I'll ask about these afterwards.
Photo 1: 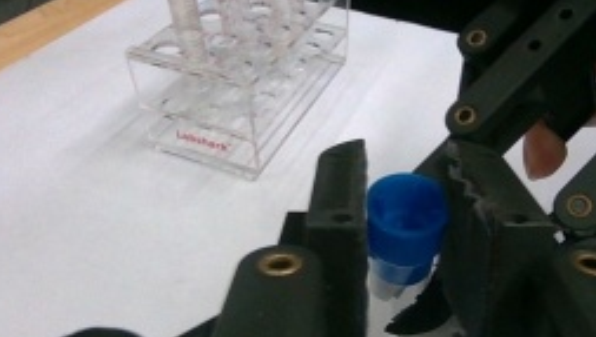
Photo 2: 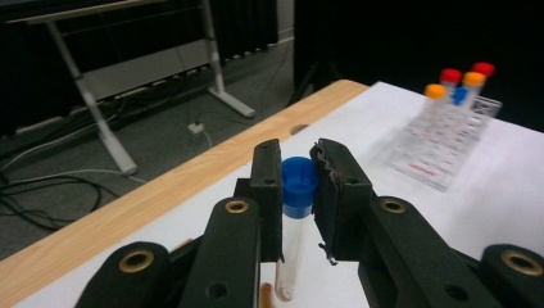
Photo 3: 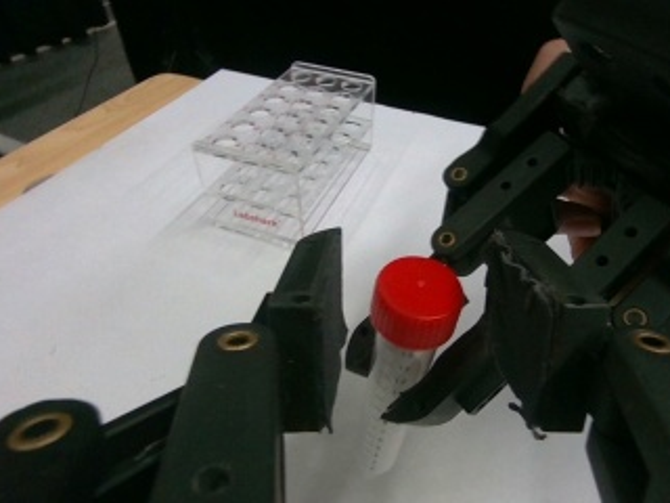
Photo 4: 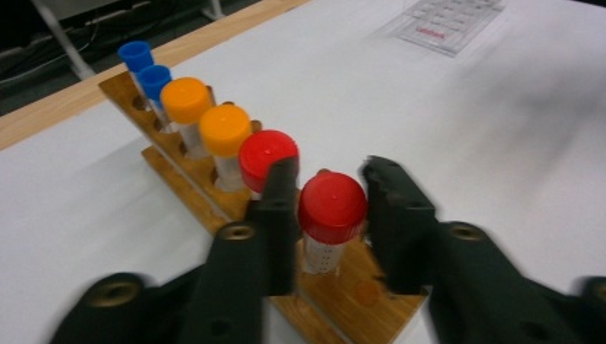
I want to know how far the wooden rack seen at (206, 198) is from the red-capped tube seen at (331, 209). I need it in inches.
3.7
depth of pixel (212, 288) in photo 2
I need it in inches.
1.9
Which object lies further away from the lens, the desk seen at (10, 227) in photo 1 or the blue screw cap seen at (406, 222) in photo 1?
desk
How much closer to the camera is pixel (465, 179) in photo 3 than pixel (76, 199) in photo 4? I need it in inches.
4.5
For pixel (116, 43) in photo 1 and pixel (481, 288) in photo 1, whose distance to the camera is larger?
pixel (116, 43) in photo 1
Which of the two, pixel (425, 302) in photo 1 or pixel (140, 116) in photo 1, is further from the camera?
pixel (140, 116) in photo 1
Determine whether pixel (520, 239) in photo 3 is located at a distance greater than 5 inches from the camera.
no
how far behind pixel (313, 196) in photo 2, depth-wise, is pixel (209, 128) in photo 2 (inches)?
60.4
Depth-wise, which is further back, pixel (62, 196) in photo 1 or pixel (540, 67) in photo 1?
pixel (62, 196) in photo 1
